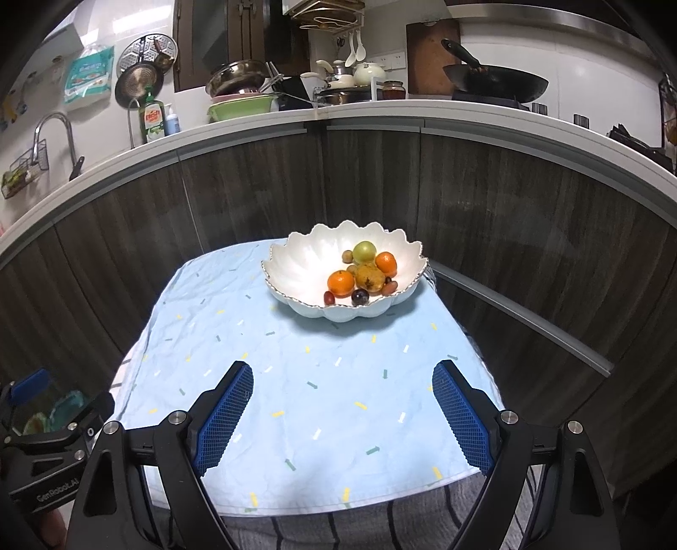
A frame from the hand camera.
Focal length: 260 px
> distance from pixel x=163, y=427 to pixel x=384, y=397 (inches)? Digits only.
10.6
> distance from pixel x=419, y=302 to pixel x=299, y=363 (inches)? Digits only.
8.7
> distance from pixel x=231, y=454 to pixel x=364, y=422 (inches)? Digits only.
6.3
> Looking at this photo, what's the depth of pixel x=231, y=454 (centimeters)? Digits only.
23.4
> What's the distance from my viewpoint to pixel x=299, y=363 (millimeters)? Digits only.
346
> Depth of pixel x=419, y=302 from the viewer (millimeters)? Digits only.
428
